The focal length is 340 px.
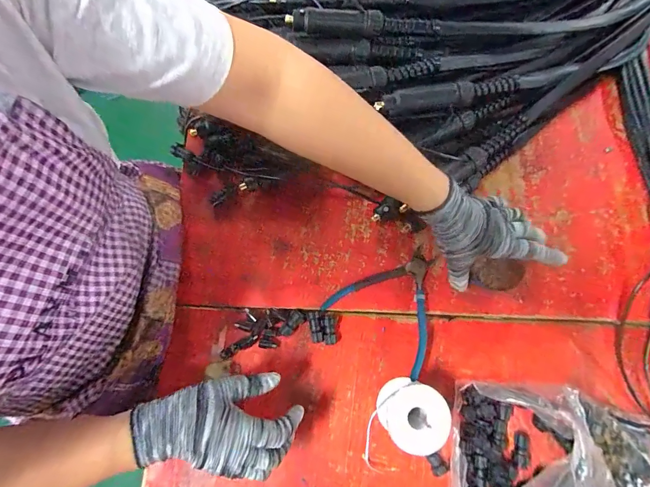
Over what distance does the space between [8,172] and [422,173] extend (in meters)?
0.30

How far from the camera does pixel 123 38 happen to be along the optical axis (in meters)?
0.21

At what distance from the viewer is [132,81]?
233 millimetres

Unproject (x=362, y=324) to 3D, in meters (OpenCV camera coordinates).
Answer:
(0.047, 0.102, 0.427)

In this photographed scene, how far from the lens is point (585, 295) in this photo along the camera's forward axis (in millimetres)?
428

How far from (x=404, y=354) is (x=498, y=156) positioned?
28.6 centimetres

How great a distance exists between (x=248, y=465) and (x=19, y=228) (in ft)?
0.87

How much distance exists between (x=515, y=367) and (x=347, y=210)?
0.28 metres

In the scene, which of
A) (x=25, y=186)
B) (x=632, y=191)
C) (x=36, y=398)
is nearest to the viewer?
(x=25, y=186)

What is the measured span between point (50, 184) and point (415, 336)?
0.38 m

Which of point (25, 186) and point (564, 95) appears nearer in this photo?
point (25, 186)

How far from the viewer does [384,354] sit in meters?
0.42

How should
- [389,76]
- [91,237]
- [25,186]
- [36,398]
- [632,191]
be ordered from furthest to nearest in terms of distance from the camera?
[632,191], [389,76], [36,398], [91,237], [25,186]

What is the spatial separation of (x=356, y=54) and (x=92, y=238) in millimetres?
370

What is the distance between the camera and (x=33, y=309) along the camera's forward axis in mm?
242

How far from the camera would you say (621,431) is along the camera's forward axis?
1.173 ft

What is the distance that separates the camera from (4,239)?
21.5cm

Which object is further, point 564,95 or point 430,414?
point 564,95

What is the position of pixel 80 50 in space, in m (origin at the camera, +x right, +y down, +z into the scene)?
(-0.148, -0.117, 0.206)

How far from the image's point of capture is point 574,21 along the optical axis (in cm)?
47.0

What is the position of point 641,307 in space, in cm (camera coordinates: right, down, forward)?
(38.4, 7.8, 41.3)

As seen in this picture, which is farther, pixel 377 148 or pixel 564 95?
pixel 564 95

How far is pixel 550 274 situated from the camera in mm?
432
